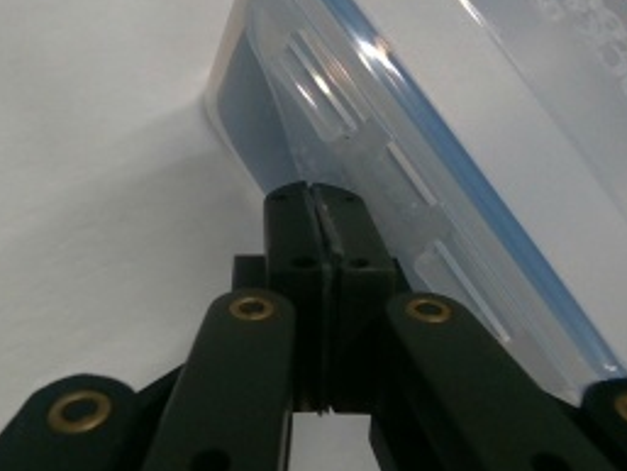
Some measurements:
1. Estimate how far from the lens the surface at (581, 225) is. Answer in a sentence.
The depth is 20.0 centimeters.
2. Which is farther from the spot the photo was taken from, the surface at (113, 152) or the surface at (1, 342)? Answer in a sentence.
The surface at (113, 152) lies farther out.
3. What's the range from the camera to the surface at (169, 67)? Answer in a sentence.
It's 15.0 centimeters away.
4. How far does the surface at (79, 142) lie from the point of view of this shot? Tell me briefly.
13.3 centimeters from the camera.
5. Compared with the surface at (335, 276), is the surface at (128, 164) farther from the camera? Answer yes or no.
Yes.
